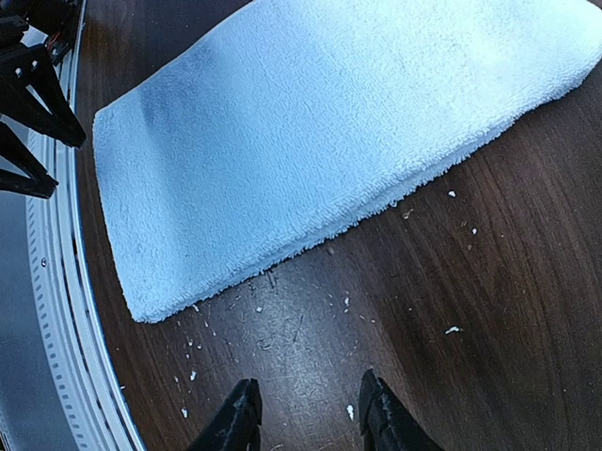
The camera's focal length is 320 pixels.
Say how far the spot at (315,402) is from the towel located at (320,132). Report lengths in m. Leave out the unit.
0.145
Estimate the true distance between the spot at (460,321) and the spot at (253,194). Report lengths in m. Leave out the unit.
0.125
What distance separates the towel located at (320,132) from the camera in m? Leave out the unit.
0.160
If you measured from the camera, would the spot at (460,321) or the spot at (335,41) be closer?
spot at (460,321)
